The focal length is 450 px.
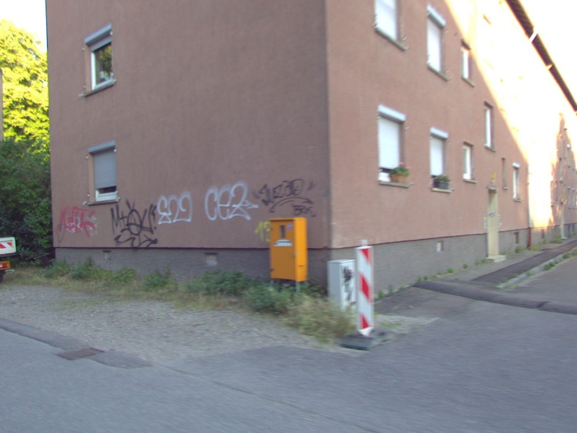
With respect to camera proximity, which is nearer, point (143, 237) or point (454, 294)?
point (454, 294)

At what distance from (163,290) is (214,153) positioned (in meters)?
2.91

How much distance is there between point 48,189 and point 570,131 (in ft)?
114

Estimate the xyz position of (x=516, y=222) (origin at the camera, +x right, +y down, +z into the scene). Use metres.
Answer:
(8.71, 0.25, 18.25)

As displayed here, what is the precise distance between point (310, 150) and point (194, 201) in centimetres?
282

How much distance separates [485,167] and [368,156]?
8.14 meters

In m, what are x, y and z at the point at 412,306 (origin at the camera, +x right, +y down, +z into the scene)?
(2.11, 1.50, 7.89)

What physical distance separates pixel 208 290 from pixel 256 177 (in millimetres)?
2273

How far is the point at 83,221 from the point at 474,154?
11278mm

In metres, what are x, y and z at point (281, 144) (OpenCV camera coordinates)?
(-0.14, -1.17, 7.58)

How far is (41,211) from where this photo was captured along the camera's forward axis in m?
12.6

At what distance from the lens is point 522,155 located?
19814 millimetres

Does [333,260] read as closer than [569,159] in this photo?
Yes

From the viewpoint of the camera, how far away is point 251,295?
7.57m

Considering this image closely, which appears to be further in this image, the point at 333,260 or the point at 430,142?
the point at 430,142

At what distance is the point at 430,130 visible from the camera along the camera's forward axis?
1078 cm

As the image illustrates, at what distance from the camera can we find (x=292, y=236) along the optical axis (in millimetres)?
6938

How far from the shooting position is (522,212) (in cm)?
1929

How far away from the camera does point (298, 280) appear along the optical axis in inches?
271

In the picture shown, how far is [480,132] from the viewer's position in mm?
14443

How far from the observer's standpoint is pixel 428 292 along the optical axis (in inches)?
357

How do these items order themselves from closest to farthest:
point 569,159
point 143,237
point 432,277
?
point 143,237
point 432,277
point 569,159

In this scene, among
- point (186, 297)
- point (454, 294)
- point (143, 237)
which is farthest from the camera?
point (143, 237)
